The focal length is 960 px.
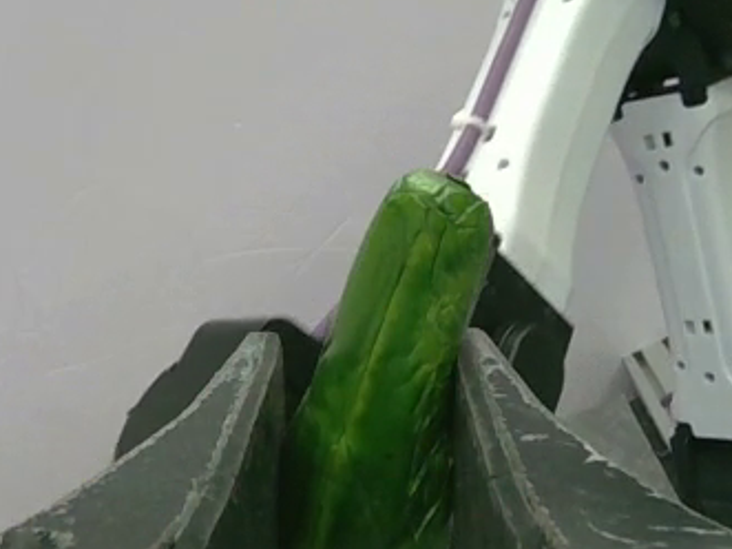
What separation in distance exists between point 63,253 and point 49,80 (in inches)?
5.90

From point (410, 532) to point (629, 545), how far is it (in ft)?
0.202

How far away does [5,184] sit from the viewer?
796 millimetres

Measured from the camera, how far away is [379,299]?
0.127m

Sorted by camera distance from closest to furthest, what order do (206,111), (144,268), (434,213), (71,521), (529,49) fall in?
(71,521), (434,213), (529,49), (206,111), (144,268)

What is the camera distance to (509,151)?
0.381 m

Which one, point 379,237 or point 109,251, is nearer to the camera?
point 379,237

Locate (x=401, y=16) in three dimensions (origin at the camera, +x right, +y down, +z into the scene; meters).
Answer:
(0.028, -0.204, 0.748)

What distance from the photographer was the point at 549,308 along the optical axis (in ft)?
1.192

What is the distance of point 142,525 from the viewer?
0.078 metres

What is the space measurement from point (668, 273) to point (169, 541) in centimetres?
48.1

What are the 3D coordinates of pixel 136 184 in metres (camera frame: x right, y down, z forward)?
(-0.192, -0.076, 0.800)

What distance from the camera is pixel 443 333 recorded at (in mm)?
128

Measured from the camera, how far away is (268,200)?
2.651 ft

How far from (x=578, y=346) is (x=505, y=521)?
825 mm

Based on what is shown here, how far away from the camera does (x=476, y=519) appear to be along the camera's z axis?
0.094m

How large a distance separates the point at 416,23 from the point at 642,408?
38.1 cm

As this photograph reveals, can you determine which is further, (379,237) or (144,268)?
(144,268)

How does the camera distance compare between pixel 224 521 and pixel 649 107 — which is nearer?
pixel 224 521

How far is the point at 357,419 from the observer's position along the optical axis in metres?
0.126

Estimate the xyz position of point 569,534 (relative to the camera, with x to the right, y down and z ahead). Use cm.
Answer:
(1.6, 2.0, 7.4)

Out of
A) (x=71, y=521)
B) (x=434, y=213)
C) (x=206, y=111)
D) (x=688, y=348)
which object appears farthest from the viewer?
(x=206, y=111)

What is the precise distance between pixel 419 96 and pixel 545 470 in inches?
27.72
